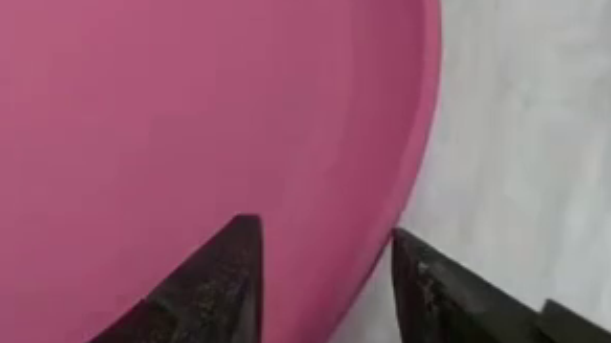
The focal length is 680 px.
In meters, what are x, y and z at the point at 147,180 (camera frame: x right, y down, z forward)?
(-0.035, 0.002, 0.147)

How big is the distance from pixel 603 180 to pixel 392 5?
2.25 inches

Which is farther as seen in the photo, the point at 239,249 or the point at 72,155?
the point at 72,155

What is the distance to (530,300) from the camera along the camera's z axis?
0.140 m

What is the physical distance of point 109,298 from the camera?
0.453 feet

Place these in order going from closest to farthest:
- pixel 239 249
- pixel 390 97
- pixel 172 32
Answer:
1. pixel 239 249
2. pixel 390 97
3. pixel 172 32

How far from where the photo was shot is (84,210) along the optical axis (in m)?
0.147

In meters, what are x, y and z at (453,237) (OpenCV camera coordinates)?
(0.030, 0.014, 0.146)

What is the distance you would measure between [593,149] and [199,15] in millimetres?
92

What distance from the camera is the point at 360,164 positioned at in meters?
0.135

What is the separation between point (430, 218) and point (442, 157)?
0.047 feet

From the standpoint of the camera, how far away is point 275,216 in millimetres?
138

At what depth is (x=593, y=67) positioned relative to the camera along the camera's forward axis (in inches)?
6.12

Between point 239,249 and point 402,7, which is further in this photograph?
point 402,7

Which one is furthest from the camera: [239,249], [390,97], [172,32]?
[172,32]

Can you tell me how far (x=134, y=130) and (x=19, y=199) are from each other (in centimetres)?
3.0

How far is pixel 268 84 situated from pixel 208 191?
0.027m

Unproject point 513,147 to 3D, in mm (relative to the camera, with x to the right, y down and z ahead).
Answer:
(45, -5, 151)

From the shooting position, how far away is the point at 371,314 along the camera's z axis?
0.143m

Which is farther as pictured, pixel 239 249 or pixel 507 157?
pixel 507 157

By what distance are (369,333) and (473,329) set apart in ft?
0.226

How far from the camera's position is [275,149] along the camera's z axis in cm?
14.4

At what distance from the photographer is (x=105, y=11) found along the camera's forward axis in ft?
0.532
